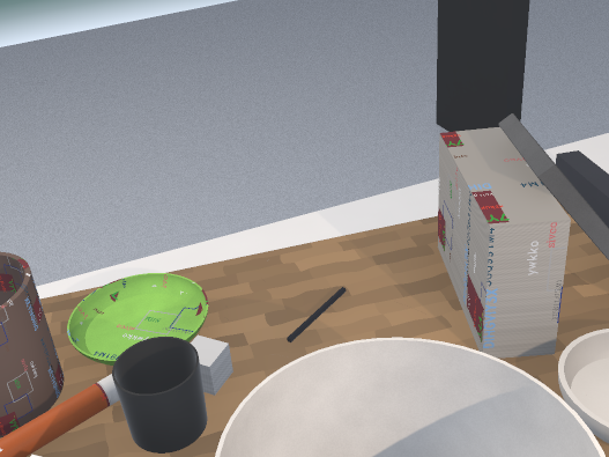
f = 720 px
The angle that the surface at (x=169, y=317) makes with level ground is 0 deg.
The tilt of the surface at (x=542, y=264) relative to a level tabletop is 90 deg.
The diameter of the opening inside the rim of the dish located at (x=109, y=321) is 9.1 cm.
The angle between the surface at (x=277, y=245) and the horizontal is 2 deg.
